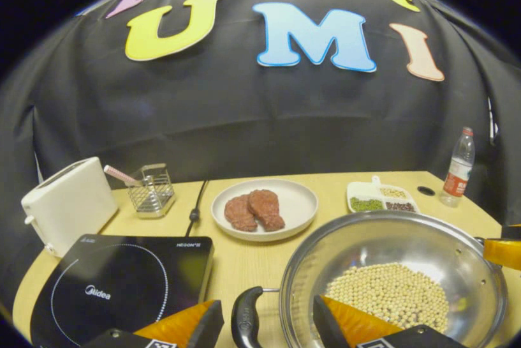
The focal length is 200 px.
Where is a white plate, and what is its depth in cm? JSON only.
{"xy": [296, 196], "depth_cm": 45.7}
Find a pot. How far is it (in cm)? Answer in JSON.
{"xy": [369, 237], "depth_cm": 25.4}
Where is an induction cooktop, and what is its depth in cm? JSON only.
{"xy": [125, 279], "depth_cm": 19.1}
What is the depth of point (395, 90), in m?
0.464
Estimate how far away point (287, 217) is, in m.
0.397
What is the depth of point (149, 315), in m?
0.152
